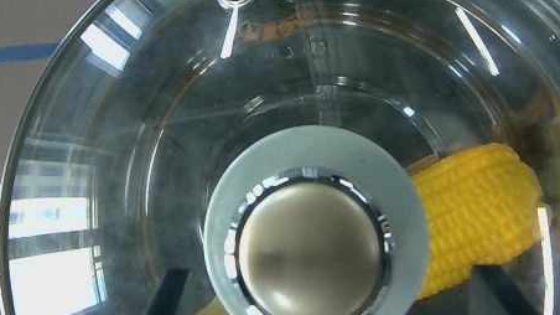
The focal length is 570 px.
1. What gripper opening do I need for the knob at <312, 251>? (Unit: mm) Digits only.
38
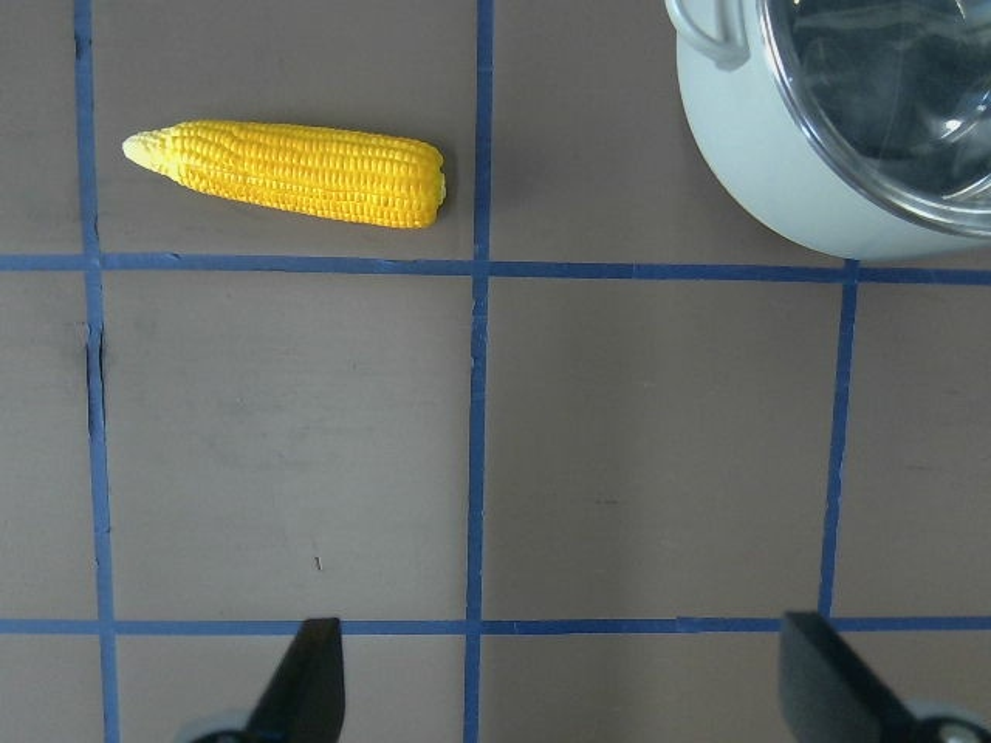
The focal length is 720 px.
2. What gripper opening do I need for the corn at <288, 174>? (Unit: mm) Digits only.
48
